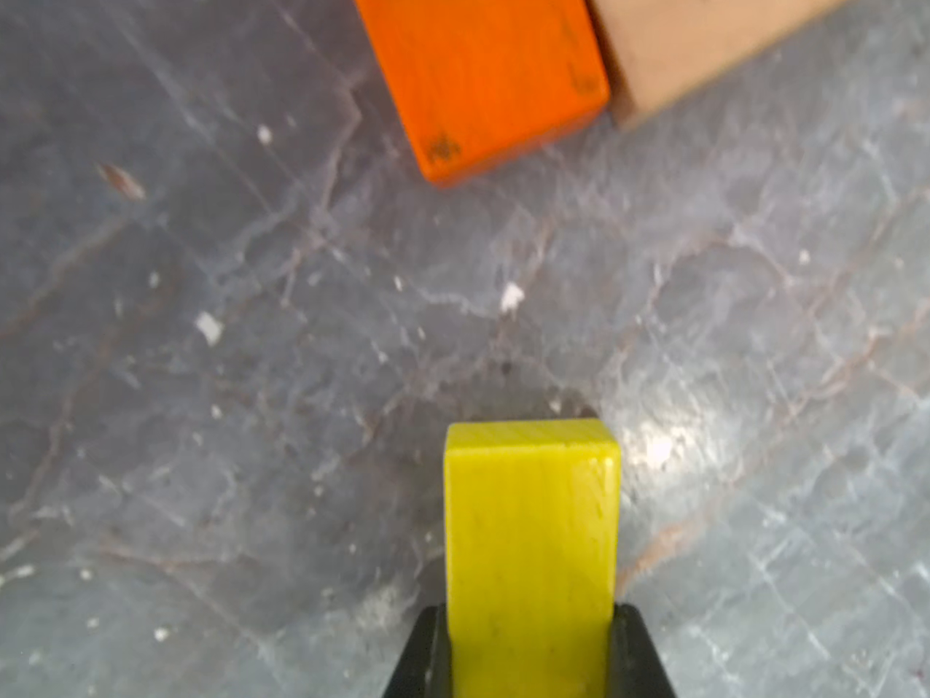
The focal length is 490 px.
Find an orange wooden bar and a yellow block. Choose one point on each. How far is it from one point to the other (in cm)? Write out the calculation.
Orange wooden bar: at (472, 11), depth ≈ 6.5 cm
Yellow block: at (530, 475), depth ≈ 7.6 cm
Difference across the image ≈ 6.1 cm
Depth difference = 7.6 − 6.5 = 1.1 cm
Straight-line distance = √(difference across the image² + depth difference²) = √(6.1² + 1.1²) = 6.2 cm
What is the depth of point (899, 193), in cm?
8.7
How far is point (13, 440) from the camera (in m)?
0.09
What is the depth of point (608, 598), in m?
0.08
